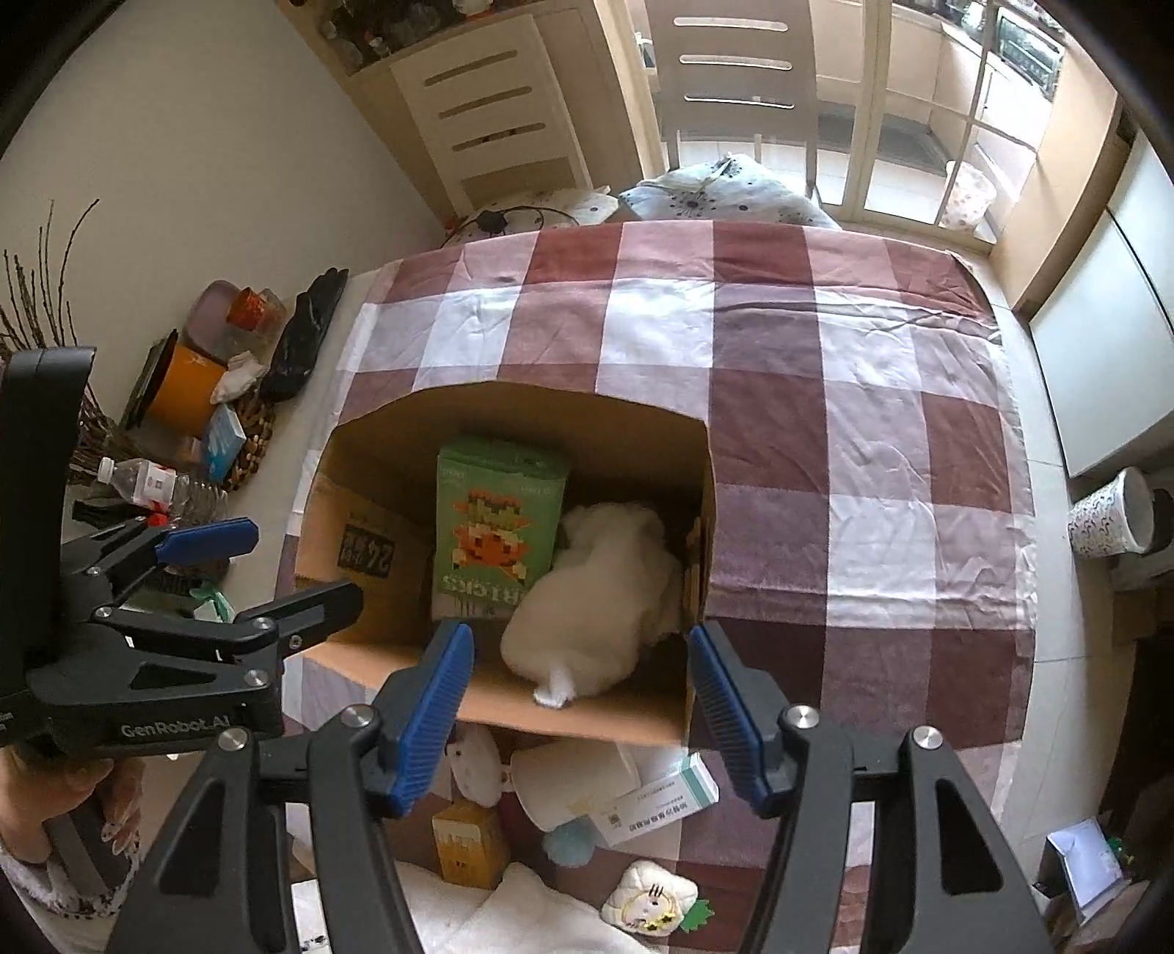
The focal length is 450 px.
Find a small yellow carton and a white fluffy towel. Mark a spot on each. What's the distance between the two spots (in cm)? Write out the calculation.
Small yellow carton: at (465, 843), depth ≈ 26.4 cm
White fluffy towel: at (594, 595), depth ≈ 24.4 cm
Gap across the image ≈ 22.8 cm
Depth gap = 26.4 - 24.4 = 2.0 cm
Straight-line distance = √(gap across the image² + depth gap²) = √(22.8² + 2.0²) = 22.9 cm
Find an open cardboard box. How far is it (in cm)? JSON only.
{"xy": [382, 456], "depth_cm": 28.4}
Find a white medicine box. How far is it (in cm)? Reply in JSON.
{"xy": [660, 800], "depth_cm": 27.3}
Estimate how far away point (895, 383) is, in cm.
30.6
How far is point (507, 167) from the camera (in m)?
0.892
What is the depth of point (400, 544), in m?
0.322
